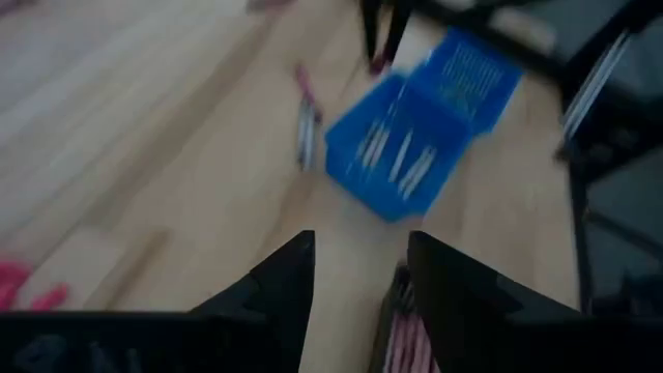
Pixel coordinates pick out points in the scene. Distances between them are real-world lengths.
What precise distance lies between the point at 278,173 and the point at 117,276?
0.161 metres

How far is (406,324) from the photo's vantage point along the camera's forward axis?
285 millimetres

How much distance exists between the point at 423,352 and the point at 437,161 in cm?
20.9

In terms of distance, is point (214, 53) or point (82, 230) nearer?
point (82, 230)

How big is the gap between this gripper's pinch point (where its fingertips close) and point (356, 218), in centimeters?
22.8

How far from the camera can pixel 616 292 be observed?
0.332m

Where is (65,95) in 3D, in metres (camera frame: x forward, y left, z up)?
(0.317, 0.256, 0.089)

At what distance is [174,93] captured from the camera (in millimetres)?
353

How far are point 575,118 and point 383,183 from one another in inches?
16.71

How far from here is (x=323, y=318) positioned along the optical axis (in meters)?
0.278

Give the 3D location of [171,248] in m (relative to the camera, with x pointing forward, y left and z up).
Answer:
(0.273, 0.133, -0.048)

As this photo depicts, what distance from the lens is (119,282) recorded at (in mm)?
251

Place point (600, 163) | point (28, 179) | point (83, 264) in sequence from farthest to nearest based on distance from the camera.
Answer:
point (600, 163) → point (28, 179) → point (83, 264)

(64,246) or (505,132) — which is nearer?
(64,246)

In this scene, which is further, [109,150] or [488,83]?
[488,83]

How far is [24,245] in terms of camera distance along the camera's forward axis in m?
0.246

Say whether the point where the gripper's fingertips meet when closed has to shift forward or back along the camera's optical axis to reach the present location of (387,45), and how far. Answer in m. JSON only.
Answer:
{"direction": "forward", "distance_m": 0.107}

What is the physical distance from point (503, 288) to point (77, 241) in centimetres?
30.0

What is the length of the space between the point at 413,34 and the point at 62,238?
21.01 inches

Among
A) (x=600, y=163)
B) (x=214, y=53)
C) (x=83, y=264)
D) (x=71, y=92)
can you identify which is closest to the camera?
(x=83, y=264)

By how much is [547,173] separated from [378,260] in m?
0.301

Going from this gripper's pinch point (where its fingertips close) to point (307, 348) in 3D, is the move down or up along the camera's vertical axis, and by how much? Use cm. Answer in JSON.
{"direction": "down", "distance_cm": 10.6}

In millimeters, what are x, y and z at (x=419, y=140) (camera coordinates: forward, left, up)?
(411, -104, 60)

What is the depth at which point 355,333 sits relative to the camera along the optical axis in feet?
0.916

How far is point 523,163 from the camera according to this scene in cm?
45.4

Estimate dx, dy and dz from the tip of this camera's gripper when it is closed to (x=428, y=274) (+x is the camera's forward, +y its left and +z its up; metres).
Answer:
(-0.021, -0.015, -0.003)

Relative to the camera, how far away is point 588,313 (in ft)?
1.120
